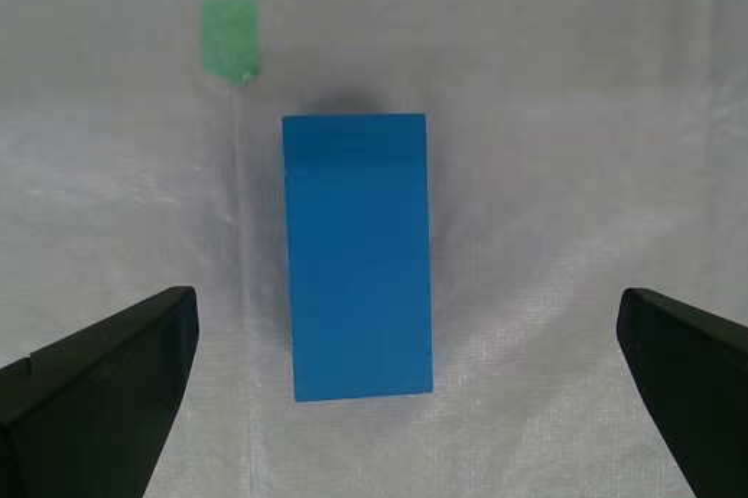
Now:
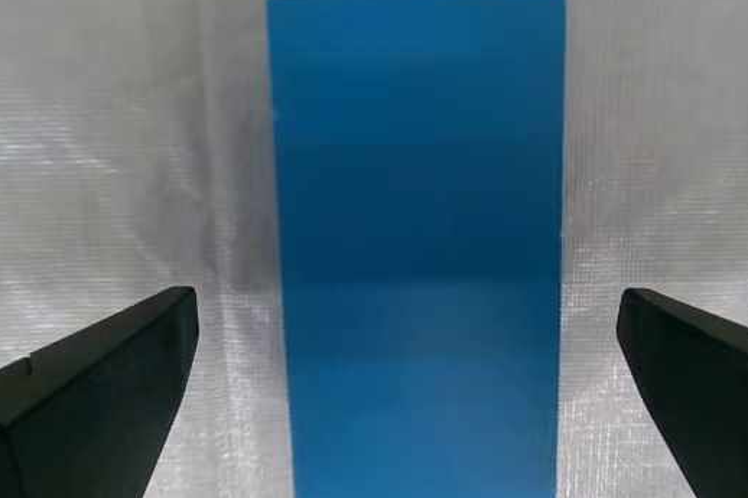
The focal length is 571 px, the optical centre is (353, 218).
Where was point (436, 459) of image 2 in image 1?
[368, 354]
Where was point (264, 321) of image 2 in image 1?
[269, 296]
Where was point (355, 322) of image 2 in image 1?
[325, 280]
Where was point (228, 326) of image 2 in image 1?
[246, 300]
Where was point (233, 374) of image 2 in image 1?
[248, 331]
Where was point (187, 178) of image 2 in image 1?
[224, 209]
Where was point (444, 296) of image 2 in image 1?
[370, 266]
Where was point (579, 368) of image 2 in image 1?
[461, 325]
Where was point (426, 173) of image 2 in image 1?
[360, 204]
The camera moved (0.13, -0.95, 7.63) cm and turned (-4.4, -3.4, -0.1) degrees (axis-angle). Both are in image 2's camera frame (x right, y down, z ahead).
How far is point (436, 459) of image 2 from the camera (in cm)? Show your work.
In image 1: (368, 354)
Lens distortion: small
Without the rotation = (368, 354) rotated by (4.4, 3.4, 0.1) degrees = (401, 309)
Parallax in y = 309 − 459 = -150 px
Pixels from centre = 309 − 218 = 91 px
Depth = (focal length × move down − pixels from centre × move ahead) ÷ parallax = (571 × (-0.95) − 91 × 7.63) ÷ (-150) = (-542.45 − 694.33) ÷ (-150) = -1236.78 ÷ (-150) = 8.2 cm
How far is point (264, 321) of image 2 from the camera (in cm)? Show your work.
In image 1: (269, 296)
Lens distortion: small
Without the rotation = (269, 296) rotated by (4.4, 3.4, 0.1) degrees = (304, 251)
Parallax in y = 251 − 321 = -70 px
Pixels from centre = 251 − 218 = 33 px
Depth = (focal length × move down − pixels from centre × move ahead) ÷ parallax = (571 × (-0.95) − 33 × 7.63) ÷ (-70) = (-542.45 − 251.79) ÷ (-70) = -794.24 ÷ (-70) = 11.3 cm
